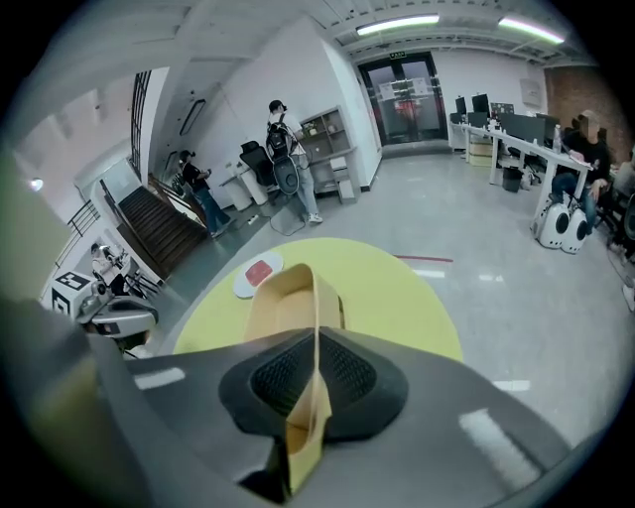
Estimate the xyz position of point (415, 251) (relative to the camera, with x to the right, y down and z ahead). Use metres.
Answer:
(0.775, -0.032, 1.091)

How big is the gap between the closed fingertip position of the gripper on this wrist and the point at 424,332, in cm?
16.2

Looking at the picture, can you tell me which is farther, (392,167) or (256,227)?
(392,167)

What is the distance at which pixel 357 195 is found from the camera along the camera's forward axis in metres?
2.049

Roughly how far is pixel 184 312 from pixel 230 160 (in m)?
3.053

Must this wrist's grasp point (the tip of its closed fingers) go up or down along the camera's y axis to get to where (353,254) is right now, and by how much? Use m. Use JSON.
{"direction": "up", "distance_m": 0.055}

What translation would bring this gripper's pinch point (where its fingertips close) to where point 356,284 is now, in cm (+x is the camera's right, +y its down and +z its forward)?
(7.4, -0.2, 15.4)

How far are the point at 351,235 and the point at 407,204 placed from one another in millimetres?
808

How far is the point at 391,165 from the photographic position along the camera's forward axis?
280.2 cm

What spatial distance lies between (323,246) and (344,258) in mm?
74

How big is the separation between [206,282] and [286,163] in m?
1.555

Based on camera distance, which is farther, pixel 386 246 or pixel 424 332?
pixel 386 246

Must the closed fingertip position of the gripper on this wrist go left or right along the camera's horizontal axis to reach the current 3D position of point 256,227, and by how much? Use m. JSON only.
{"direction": "left", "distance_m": 0.814}

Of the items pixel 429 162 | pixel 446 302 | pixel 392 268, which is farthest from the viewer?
pixel 429 162

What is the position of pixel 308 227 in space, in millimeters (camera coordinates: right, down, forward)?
(-147, -366, 1954)

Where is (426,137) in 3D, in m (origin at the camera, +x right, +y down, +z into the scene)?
(2.643, -2.923, 2.661)

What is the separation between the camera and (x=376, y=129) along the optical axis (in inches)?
113.78

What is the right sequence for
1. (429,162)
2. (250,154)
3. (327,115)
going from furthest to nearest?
1. (429,162)
2. (250,154)
3. (327,115)

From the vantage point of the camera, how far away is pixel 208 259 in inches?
68.11

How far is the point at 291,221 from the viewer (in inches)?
86.69

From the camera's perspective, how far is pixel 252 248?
1.688 m

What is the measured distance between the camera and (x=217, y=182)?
3246mm

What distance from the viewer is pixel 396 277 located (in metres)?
0.240

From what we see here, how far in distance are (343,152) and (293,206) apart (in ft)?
3.465

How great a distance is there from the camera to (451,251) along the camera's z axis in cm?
94.7

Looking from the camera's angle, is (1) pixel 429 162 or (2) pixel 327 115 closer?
(2) pixel 327 115

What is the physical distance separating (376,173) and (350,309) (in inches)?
125.64
